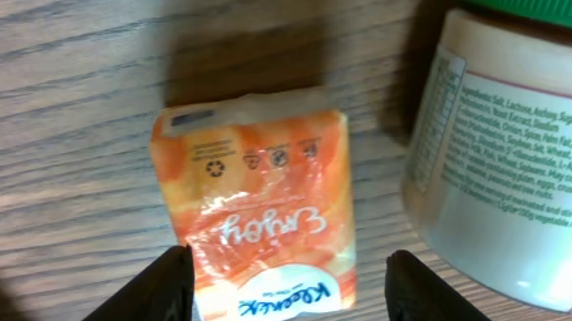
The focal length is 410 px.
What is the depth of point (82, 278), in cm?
15.1
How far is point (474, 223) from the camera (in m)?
0.093
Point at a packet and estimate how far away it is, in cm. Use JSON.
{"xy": [251, 153], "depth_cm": 9.6}
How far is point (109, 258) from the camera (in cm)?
14.9
